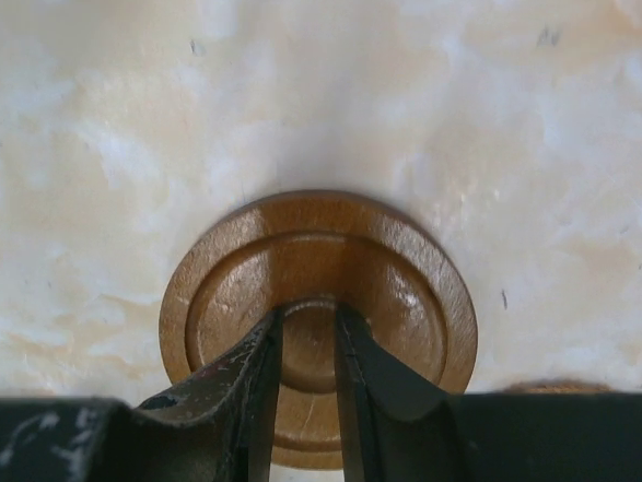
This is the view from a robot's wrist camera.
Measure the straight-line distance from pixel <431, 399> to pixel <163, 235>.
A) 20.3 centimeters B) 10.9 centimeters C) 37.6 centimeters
B) 10.9 centimeters

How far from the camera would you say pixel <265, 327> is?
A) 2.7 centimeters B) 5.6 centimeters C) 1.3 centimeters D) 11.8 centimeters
D) 11.8 centimeters

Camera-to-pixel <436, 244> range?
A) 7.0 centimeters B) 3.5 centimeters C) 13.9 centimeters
C) 13.9 centimeters

